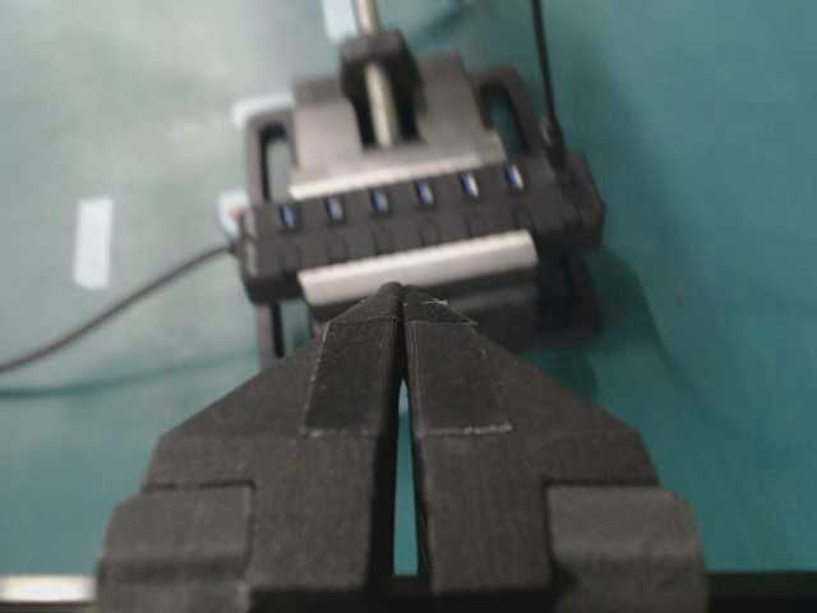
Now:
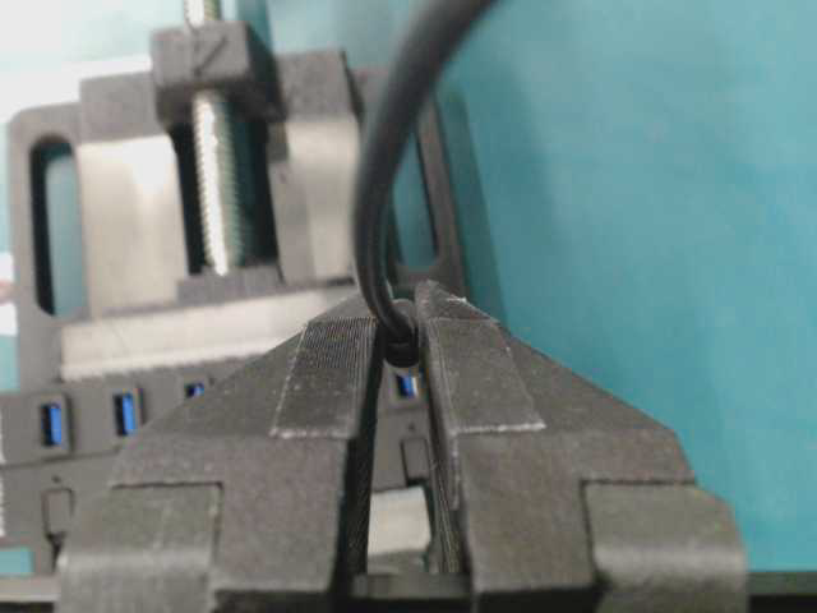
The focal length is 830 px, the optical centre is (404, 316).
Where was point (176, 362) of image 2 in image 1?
[363, 185]
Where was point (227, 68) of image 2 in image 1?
[386, 47]
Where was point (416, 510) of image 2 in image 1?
[526, 248]
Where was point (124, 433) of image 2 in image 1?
[331, 221]
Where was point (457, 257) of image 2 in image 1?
[545, 163]
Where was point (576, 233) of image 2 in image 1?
[630, 151]
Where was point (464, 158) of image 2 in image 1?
[545, 117]
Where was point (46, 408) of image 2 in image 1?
[283, 211]
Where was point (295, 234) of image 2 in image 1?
[433, 142]
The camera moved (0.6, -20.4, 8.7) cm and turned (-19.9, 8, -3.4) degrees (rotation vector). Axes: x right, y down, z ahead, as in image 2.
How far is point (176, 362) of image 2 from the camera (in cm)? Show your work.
Same point in image 1: (363, 185)
Lens distortion: small
Corrected for the turn = (363, 185) rotated by (19.9, -8, 3.4) degrees = (250, -154)
Parallax in y = -154 - 362 = -516 px
Pixels from centre = -154 - 316 = -470 px
Depth = (focal length * move down - pixels from centre * move ahead) / parallax = (830 * (-20.4) - (-470) * 8.7) / (-516) = (-16932 - (-4089)) / (-516) = -12843 / (-516) = 24.9 cm
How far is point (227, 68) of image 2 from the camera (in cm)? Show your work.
Same point in image 1: (386, 47)
Lens distortion: small
Corrected for the turn = (386, 47) rotated by (19.9, -8, 3.4) degrees = (281, -341)
Parallax in y = -341 - 68 = -409 px
Pixels from centre = -341 - 316 = -657 px
Depth = (focal length * move down - pixels from centre * move ahead) / parallax = (830 * (-20.4) - (-657) * 8.7) / (-409) = (-16932 - (-5715.9)) / (-409) = -11216.1 / (-409) = 27.4 cm
